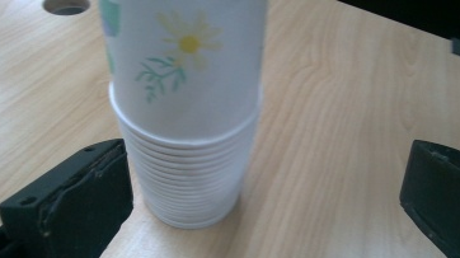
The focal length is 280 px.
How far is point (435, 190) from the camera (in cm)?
7.2
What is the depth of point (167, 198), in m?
0.157
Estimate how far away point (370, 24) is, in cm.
41.1
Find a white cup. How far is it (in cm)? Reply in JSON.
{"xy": [187, 62], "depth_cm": 8.9}
